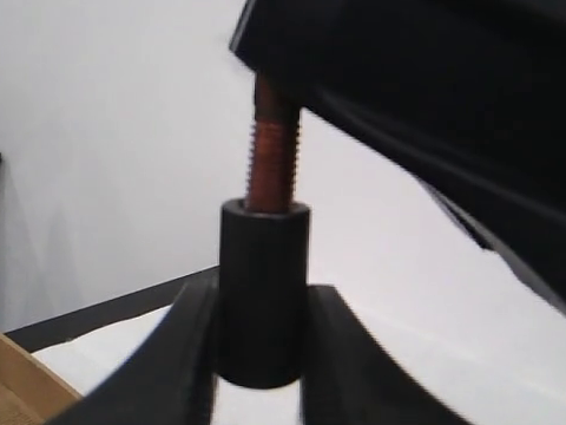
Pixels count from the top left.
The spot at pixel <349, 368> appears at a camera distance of 8.7 cm.
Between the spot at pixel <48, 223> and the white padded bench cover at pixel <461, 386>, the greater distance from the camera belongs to the spot at pixel <48, 223>.
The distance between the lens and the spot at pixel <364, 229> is 86.0 cm.
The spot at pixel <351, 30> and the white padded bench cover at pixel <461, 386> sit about 68.4 cm from each other.
